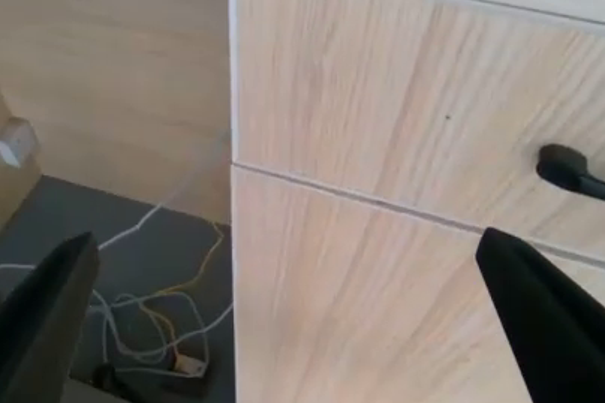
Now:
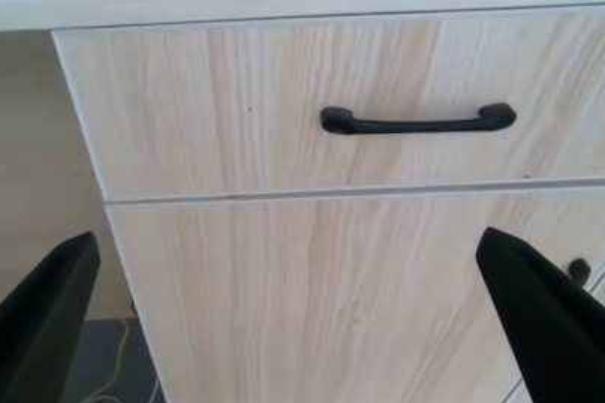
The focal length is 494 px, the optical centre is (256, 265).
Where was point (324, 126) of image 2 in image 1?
[539, 169]
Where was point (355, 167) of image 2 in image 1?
[553, 220]
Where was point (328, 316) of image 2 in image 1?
[434, 340]
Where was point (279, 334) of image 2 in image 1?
[372, 336]
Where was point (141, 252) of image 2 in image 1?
[255, 219]
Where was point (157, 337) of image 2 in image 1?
[245, 295]
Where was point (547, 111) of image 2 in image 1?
out of view
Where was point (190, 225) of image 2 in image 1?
[319, 213]
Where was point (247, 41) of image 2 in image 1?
[486, 33]
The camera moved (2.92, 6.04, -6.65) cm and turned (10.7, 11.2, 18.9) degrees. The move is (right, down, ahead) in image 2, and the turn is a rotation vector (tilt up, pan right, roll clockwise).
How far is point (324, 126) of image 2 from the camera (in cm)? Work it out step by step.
In image 1: (539, 169)
Lens distortion: small
With the camera's turn undone = (539, 169) rotated by (-10.7, -11.2, -18.9) degrees = (391, 203)
Disparity in y = 203 − 126 = 77 px
Pixels from centre = 203 − 265 = -62 px
Depth = (focal length × move down − pixels from centre × move ahead) / disparity = (494 × 6.04 − (-62) × (-6.65)) / 77 = (2983.76 − 412.3) / 77 = 2571.46 / 77 = 33.4 cm
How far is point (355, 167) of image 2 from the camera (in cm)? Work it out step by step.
In image 1: (553, 220)
Lens distortion: small
With the camera's turn undone = (553, 220) rotated by (-10.7, -11.2, -18.9) degrees = (420, 241)
Disparity in y = 241 − 167 = 74 px
Pixels from centre = 241 − 265 = -24 px
Depth = (focal length × move down − pixels from centre × move ahead) / disparity = (494 × 6.04 − (-24) × (-6.65)) / 74 = (2983.76 − 159.6) / 74 = 2824.16 / 74 = 38.2 cm
